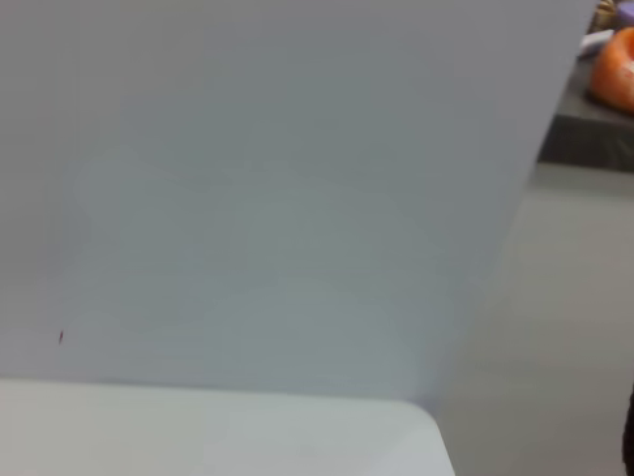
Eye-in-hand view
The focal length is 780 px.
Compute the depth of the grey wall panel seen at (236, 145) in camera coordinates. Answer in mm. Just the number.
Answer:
494
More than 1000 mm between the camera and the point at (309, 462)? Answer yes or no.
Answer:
No.
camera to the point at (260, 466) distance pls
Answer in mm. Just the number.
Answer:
565
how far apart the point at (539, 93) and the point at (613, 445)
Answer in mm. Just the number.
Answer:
374
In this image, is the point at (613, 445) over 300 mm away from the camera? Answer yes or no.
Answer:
Yes.
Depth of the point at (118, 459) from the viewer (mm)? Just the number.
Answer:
541
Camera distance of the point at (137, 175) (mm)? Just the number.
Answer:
500
